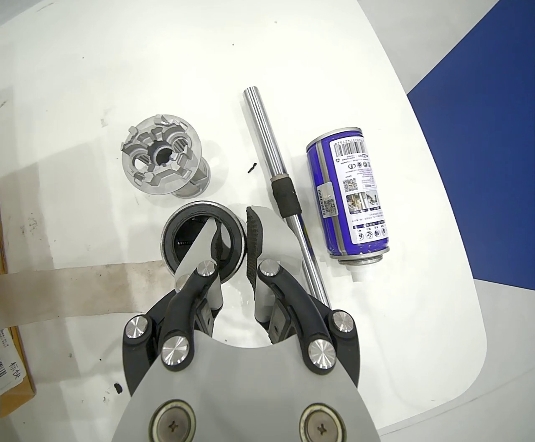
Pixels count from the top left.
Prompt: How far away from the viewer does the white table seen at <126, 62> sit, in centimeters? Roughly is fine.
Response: Around 20 cm

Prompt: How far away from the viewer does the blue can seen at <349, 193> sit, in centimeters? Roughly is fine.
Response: Around 14 cm

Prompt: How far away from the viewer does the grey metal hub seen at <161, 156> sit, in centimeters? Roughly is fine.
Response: Around 15 cm

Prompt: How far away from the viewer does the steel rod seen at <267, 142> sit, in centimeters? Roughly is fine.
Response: Around 17 cm

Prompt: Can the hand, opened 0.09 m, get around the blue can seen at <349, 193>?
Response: Yes

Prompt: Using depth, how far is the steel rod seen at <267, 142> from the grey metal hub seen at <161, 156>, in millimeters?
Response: Around 86 mm

